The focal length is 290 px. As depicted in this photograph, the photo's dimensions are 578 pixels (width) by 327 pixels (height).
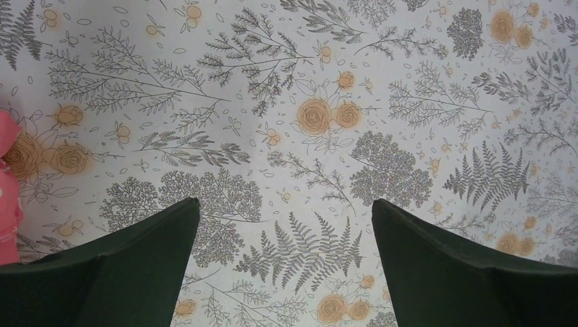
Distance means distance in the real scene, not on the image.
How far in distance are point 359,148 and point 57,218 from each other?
31.3 cm

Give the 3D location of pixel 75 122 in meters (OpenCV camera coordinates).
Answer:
(-0.193, -0.039, 0.261)

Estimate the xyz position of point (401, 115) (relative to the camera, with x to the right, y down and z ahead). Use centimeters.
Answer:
(13.5, -6.1, 35.6)

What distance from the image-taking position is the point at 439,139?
1.237 ft

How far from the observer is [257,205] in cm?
31.9

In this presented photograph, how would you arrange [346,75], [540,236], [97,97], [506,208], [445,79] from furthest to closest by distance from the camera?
1. [540,236]
2. [506,208]
3. [445,79]
4. [346,75]
5. [97,97]

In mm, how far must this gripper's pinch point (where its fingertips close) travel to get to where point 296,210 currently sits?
187

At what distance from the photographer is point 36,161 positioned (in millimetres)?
257

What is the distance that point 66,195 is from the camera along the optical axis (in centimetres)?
26.7

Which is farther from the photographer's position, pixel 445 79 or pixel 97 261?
pixel 445 79

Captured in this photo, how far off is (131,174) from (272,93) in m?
0.160

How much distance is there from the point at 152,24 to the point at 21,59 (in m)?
0.110

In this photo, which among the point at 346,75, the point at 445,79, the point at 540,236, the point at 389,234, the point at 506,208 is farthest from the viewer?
the point at 540,236

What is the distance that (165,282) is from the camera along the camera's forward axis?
10.9 centimetres

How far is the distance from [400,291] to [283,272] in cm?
24.3

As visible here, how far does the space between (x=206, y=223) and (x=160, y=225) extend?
20.8 cm

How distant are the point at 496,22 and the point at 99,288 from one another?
0.491 m

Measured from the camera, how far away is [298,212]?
33.4cm

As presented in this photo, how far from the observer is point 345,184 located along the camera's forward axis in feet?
1.135

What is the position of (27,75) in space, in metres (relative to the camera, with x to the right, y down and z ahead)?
(-0.223, -0.077, 0.247)

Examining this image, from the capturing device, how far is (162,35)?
0.271 metres

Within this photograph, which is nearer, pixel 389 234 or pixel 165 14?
pixel 389 234

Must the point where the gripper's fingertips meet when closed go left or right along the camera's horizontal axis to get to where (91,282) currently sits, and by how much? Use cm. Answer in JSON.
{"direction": "left", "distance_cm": 4.5}

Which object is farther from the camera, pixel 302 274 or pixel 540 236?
pixel 540 236

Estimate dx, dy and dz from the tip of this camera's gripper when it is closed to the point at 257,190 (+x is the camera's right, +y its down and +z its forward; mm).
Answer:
(-32, 7, 168)

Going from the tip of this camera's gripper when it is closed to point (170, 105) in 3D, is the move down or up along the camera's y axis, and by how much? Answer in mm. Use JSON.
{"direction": "up", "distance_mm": 78}

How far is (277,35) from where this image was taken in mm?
301
